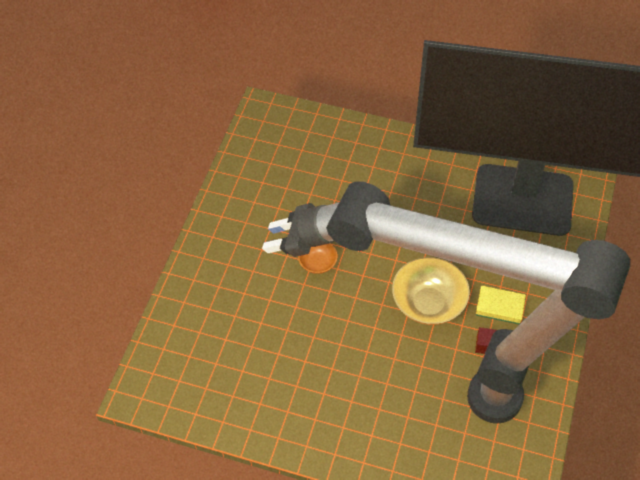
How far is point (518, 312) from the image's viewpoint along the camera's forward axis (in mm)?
2081

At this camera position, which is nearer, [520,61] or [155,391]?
[520,61]

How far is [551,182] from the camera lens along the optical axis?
2.282 metres

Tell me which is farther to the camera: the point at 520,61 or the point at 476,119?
the point at 476,119

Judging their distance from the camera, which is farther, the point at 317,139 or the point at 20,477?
the point at 20,477

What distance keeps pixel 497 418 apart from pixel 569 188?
0.608m

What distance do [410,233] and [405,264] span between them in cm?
46.2

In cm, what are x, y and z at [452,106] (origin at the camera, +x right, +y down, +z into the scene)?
(27.1, -27.3, 204.0)

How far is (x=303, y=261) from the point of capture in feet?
7.134

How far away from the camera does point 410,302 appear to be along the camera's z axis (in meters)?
2.121

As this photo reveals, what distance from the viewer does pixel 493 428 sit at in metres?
1.969

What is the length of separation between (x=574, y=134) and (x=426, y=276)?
427 millimetres

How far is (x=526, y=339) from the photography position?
5.624ft

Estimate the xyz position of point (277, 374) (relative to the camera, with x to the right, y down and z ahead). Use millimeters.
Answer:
(-87, 275, 2040)

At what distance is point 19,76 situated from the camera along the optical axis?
3.686 metres

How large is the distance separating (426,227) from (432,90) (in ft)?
1.509

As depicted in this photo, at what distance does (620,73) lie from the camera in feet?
6.165
